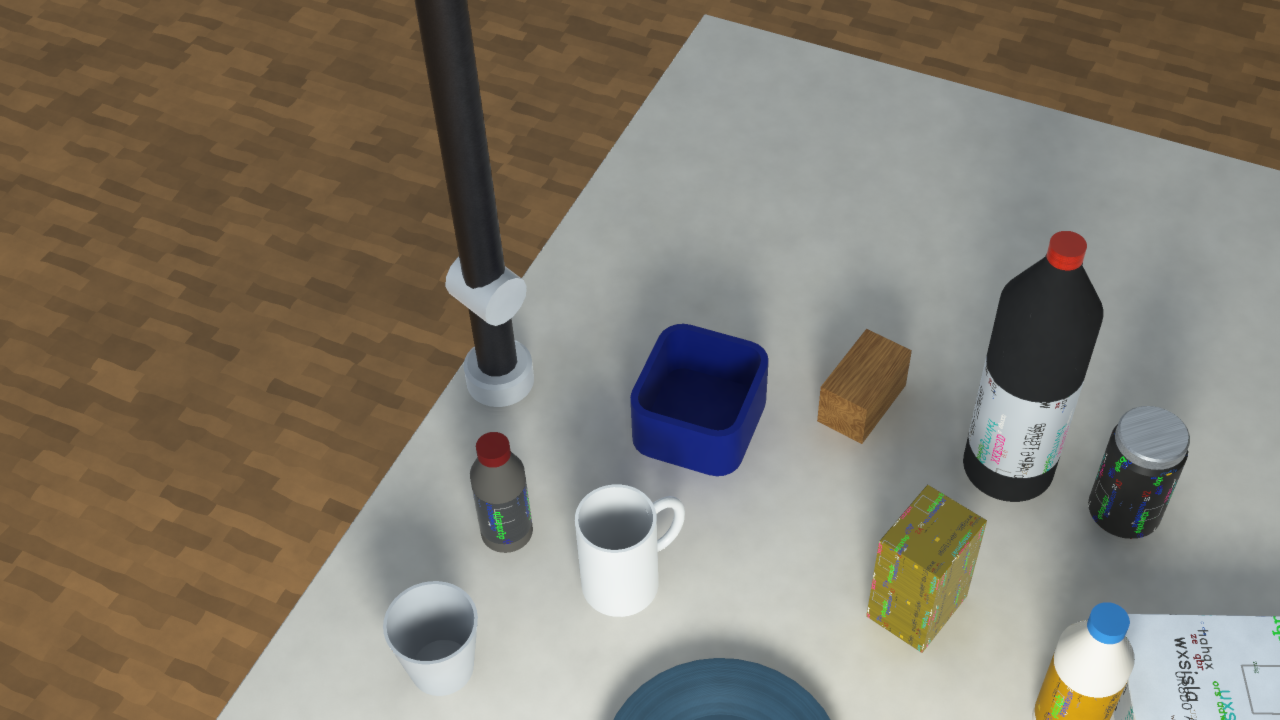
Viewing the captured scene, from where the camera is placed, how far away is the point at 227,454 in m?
2.395

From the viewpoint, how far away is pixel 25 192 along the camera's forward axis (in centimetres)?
277.8

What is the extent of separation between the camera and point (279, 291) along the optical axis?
2.609m

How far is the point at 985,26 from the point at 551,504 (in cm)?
186.1

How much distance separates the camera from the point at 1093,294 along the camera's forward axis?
1307 millimetres

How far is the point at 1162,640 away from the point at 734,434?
42.0cm

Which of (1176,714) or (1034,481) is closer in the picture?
(1176,714)

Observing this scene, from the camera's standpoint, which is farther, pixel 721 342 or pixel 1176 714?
pixel 721 342

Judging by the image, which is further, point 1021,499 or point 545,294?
point 545,294

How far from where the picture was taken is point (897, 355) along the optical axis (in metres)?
1.530

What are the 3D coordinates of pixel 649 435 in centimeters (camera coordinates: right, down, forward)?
(0.9, 7.3, 150.0)

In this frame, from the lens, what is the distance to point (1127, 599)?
55.63 inches

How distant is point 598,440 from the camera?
1.543 m

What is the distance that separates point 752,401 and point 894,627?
0.833ft

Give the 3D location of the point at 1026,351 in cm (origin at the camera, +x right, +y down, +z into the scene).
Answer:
(33.0, -0.7, 132.1)

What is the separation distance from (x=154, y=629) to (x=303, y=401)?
1.432 ft

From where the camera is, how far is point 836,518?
147.7cm
